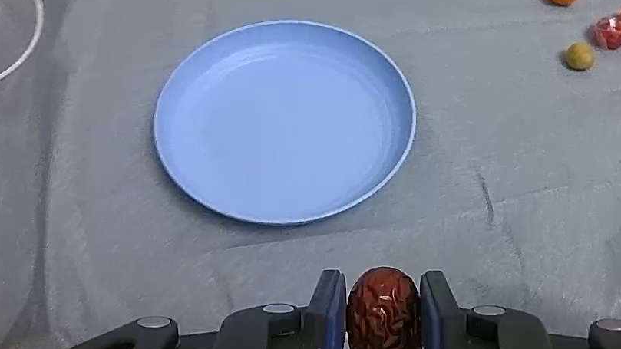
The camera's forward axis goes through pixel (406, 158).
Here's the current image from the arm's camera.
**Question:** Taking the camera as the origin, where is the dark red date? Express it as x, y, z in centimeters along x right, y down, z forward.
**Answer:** [-0.1, 3.7, 12.8]

